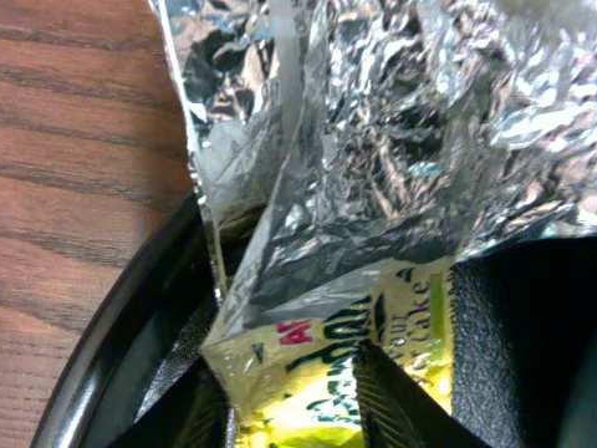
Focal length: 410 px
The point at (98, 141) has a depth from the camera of 9.1 centimetres.
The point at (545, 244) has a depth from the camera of 9.5 centimetres.
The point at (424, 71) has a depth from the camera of 6.5 centimetres.
